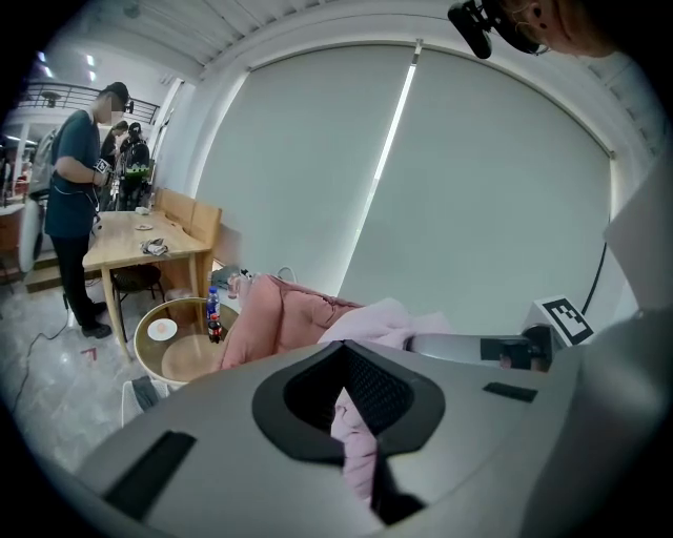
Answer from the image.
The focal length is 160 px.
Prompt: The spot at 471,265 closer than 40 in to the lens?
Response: yes

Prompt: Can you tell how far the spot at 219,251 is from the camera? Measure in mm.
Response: Roughly 1172 mm.

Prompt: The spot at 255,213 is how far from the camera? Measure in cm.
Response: It's 101.5 cm away.

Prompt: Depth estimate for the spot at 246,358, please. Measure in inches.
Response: Somewhere near 16.6 in.

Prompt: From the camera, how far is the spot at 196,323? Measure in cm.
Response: It's roughly 84.7 cm from the lens.

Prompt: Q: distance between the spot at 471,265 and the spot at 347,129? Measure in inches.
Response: They're about 38.8 in apart.

